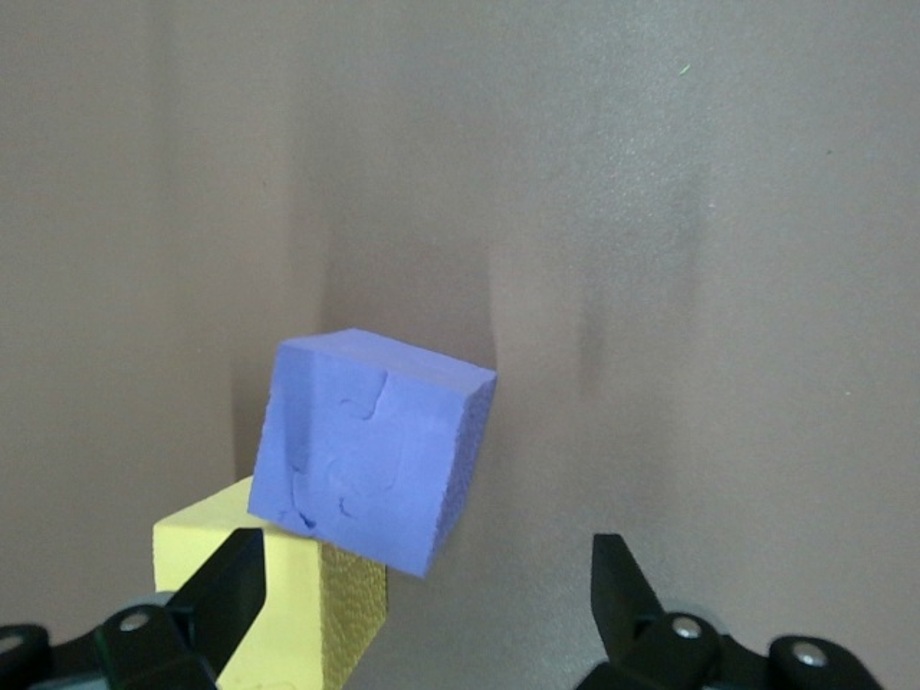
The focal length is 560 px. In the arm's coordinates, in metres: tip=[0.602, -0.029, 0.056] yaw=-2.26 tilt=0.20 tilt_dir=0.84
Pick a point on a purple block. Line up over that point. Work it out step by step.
Purple block: at (375, 417)
Going straight down, the gripper lands at: (435, 551)
Error right in the picture ≈ -0.018 m
Error up in the picture ≈ 0.042 m
Picture right, in the arm's axes = (cos(yaw), sin(yaw)) = (cos(-2.26), sin(-2.26)) = (-0.636, -0.772)
Picture up, in the arm's axes = (-sin(yaw), cos(yaw)) = (0.772, -0.636)
Move = error right × picture right + error up × picture up = -0.018 × (-0.636, -0.772) + 0.042 × (0.772, -0.636) = (0.044, -0.013) m
Goal = tip + move = (0.602, -0.029) + (0.044, -0.013) = (0.646, -0.042) m
Distance to move = √(0.044² + (-0.013)²) = 0.046 m
Lined up before the move (within 0.02 m)? 0.046 ≥ 0.02, so no
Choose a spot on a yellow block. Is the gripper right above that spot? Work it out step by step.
Yellow block: at (324, 611)
Going straight down, the gripper lands at: (435, 551)
Error right in the picture ≈ -0.039 m
Error up in the picture ≈ -0.024 m
Picture right, in the arm's axes = (cos(yaw), sin(yaw)) = (cos(-2.26), sin(-2.26)) = (-0.636, -0.772)
Picture up, in the arm's axes = (-sin(yaw), cos(yaw)) = (0.772, -0.636)
Move = error right × picture right + error up × picture up = -0.039 × (-0.636, -0.772) + (-0.024) × (0.772, -0.636) = (0.006, 0.045) m
Goal = tip + move = (0.602, -0.029) + (0.006, 0.045) = (0.608, 0.016) m
Distance to move = √(0.006² + 0.045²) = 0.045 m
Lined up (within 0.02 m)? 0.045 ≥ 0.02, so no
